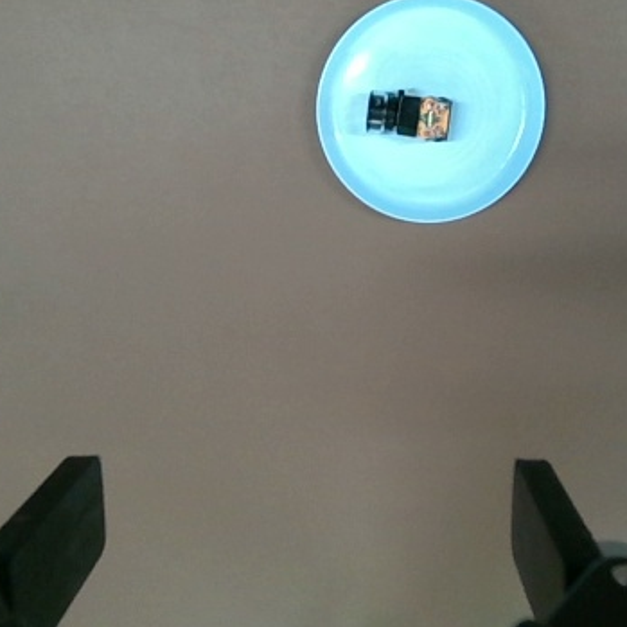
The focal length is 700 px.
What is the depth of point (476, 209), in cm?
58.5
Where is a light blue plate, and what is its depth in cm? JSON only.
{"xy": [441, 45], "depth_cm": 56.8}
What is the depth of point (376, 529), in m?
0.674
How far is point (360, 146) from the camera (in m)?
0.593
